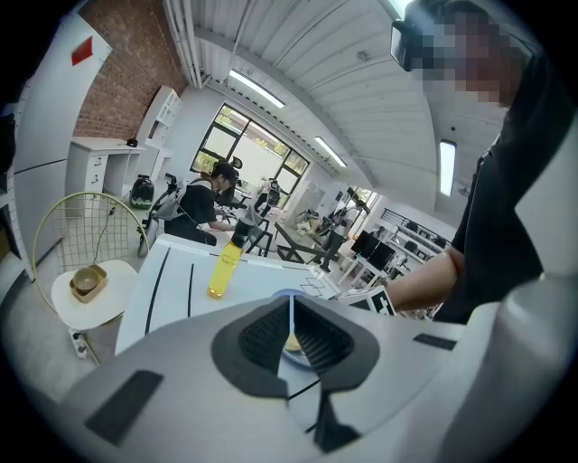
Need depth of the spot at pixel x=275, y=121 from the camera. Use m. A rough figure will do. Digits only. 3.3
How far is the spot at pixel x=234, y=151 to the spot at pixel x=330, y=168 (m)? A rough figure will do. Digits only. 3.4
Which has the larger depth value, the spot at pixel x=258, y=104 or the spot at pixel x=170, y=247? spot at pixel x=258, y=104
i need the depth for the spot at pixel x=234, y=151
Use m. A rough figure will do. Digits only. 3.6
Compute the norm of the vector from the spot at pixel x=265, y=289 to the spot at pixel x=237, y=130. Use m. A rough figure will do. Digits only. 4.5
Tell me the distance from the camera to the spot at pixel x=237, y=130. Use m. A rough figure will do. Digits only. 3.3
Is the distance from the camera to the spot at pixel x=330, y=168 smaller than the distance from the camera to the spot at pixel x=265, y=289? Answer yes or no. no
